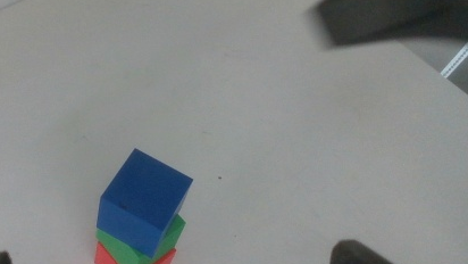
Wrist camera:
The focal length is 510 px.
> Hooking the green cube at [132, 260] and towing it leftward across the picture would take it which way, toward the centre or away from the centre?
away from the centre
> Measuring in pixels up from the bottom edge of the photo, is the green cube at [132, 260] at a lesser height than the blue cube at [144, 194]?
yes
